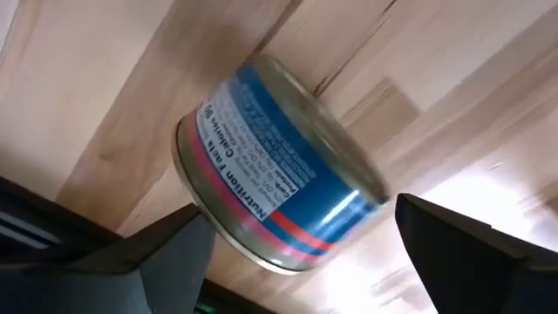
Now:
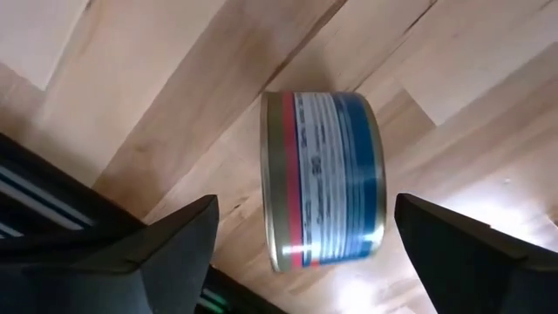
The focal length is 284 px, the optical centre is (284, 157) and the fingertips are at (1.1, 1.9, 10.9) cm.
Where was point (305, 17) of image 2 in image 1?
[271, 2]
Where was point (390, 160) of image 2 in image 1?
[374, 152]
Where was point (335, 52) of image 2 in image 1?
[307, 41]
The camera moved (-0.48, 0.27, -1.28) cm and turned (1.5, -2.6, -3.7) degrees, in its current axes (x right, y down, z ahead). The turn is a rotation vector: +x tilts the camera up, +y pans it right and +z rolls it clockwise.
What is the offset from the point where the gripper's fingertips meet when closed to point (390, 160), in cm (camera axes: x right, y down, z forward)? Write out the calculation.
In image 1: (374, 152)
Lens distortion: small
With the camera's turn undone = (374, 152) rotated by (-1.5, 2.6, 3.7) degrees = (388, 166)
Disparity in y = 166 - 160 = 6 px, too small to triangulate
Depth by eye ~ 18.1 cm
Right of the camera = (x - centre x) * depth / focal length = (390 - 284) * 18.1 / 284 = 6.8 cm
Down from the camera = (y - centre y) * depth / focal length = (160 - 157) * 18.1 / 284 = 0.2 cm
From the fingertips = (right, down, depth) - fingertips = (6.8, 0.2, 18.1) - (1.1, 1.9, 10.9) = (5.7, -1.7, 7.2) cm
Between the fingers? no
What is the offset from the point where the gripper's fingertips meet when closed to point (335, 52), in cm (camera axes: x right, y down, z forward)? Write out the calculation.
In image 1: (307, 41)
Lens distortion: small
With the camera's turn undone = (307, 41) rotated by (-1.5, 2.6, 3.7) degrees = (327, 51)
Disparity in x = 327 - 335 = -8 px, too small to triangulate
Depth by eye ~ 15.1 cm
Right of the camera = (x - centre x) * depth / focal length = (335 - 284) * 15.1 / 284 = 2.7 cm
Down from the camera = (y - centre y) * depth / focal length = (52 - 157) * 15.1 / 284 = -5.6 cm
From the fingertips = (right, down, depth) - fingertips = (2.7, -5.6, 15.1) - (1.1, 1.9, 10.9) = (1.6, -7.5, 4.2) cm
Between the fingers? no
